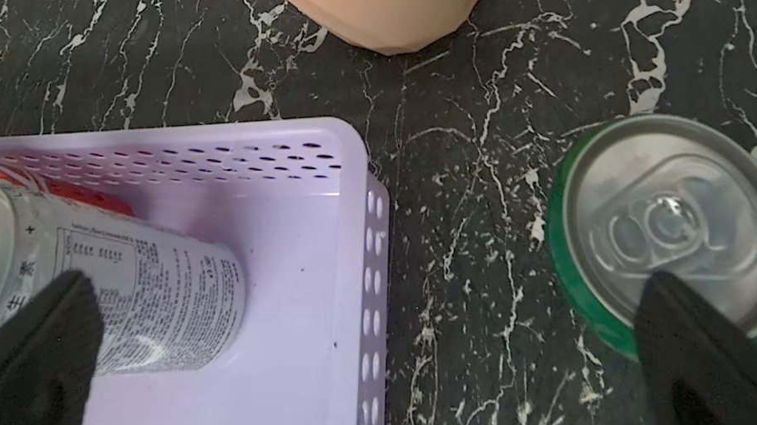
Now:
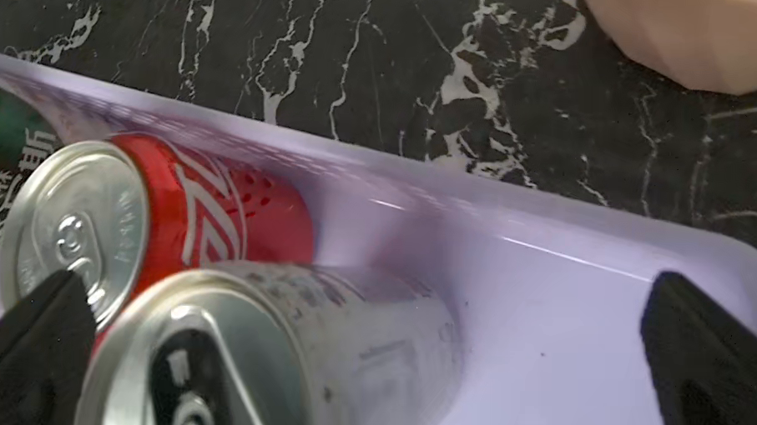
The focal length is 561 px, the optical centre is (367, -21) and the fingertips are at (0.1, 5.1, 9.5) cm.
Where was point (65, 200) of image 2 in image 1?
out of view
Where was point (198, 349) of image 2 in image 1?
out of view
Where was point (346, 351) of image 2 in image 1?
[59, 221]
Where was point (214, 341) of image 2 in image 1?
out of view
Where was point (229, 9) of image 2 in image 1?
[77, 83]
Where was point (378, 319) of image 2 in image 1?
[114, 223]
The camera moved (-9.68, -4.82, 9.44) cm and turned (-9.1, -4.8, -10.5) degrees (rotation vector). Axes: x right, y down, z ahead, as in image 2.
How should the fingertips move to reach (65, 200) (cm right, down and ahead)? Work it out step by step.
Match in image 1: out of view, so can't triangulate
Depth ≈ 17.8 cm
Right of the camera ≈ -9.6 cm
Down from the camera ≈ 6.5 cm
From the fingertips = (right, down, depth) - fingertips = (-9.6, 6.5, 17.8) - (0.1, 5.1, 9.5) = (-9.7, 1.4, 8.3) cm
Between the fingers? no
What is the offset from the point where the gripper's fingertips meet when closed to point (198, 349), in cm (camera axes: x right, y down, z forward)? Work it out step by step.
Match in image 1: out of view, so can't triangulate
Depth ≈ 11.5 cm
Right of the camera ≈ -3.5 cm
Down from the camera ≈ 7.1 cm
From the fingertips = (right, down, depth) - fingertips = (-3.5, 7.1, 11.5) - (0.1, 5.1, 9.5) = (-3.6, 2.0, 2.0) cm
Between the fingers? no
